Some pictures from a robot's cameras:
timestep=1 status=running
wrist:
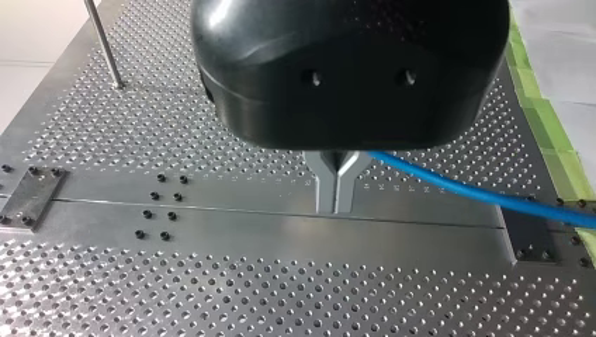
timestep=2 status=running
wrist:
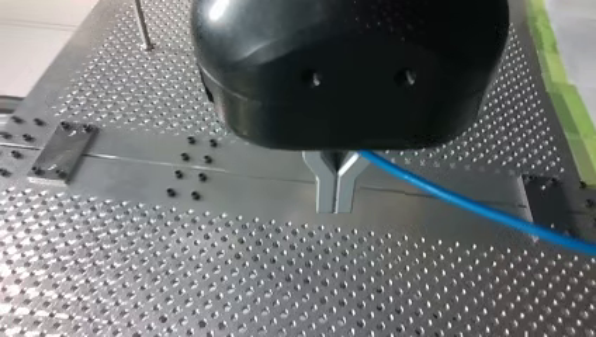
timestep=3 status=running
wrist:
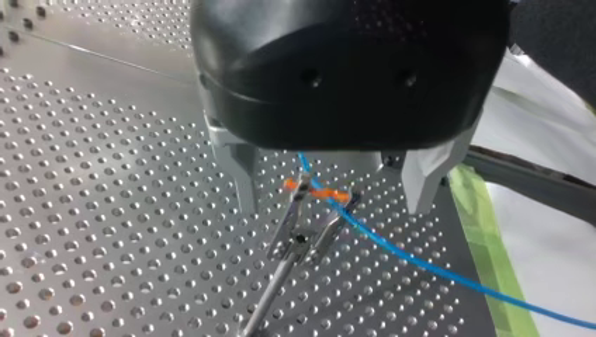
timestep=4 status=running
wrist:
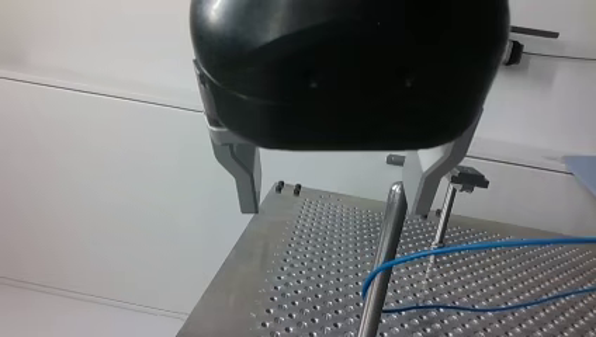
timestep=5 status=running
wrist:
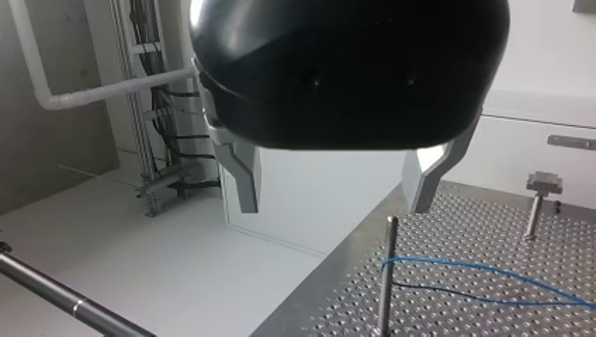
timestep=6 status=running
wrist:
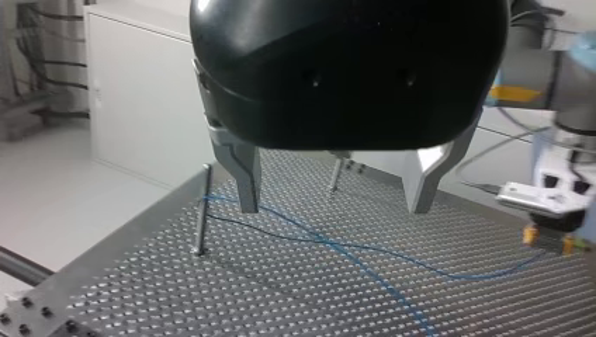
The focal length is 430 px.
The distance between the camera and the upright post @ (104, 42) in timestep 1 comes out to 644 millimetres.
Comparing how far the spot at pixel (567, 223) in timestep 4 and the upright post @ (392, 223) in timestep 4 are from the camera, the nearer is the upright post @ (392, 223) in timestep 4.
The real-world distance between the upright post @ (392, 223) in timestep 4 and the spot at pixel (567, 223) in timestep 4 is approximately 1123 millimetres.
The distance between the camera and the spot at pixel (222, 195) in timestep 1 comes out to 559 millimetres.
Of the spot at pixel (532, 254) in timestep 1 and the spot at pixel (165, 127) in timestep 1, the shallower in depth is the spot at pixel (532, 254) in timestep 1.
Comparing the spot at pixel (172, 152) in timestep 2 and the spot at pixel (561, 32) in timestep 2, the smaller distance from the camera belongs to the spot at pixel (172, 152) in timestep 2.
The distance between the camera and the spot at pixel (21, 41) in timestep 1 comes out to 1750 millimetres.
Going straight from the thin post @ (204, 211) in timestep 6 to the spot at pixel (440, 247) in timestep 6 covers 441 millimetres.
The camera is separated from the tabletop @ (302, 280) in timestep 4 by 434 millimetres.
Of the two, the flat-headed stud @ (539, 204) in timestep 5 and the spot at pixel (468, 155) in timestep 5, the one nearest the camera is the flat-headed stud @ (539, 204) in timestep 5.
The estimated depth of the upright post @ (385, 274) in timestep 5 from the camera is 462 millimetres.
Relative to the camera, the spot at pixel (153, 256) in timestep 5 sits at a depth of 1857 millimetres.
